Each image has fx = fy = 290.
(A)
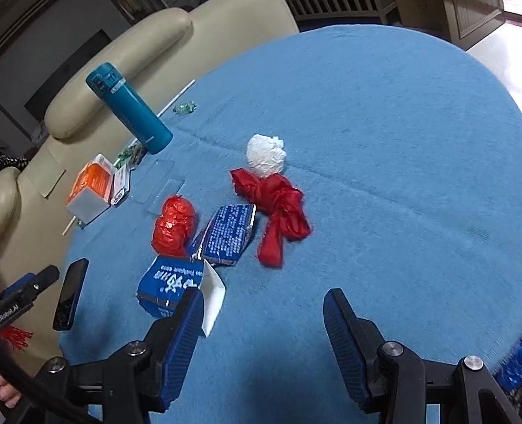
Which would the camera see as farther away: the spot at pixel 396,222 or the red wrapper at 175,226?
The red wrapper at 175,226
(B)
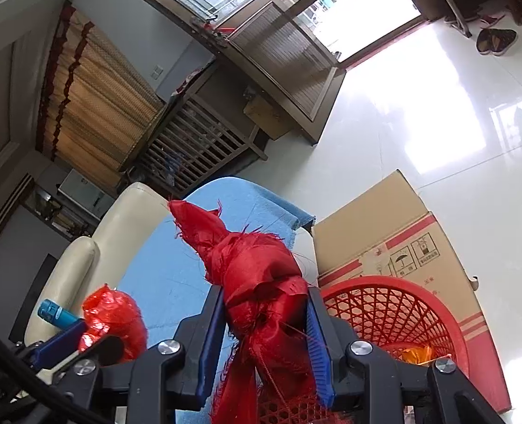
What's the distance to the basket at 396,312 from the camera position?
285 mm
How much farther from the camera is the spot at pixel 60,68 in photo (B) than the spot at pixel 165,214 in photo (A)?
2250 mm
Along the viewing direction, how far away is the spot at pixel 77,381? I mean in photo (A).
62 mm
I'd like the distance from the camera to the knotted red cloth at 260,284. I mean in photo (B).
101 mm
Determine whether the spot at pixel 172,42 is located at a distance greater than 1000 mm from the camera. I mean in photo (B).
Yes
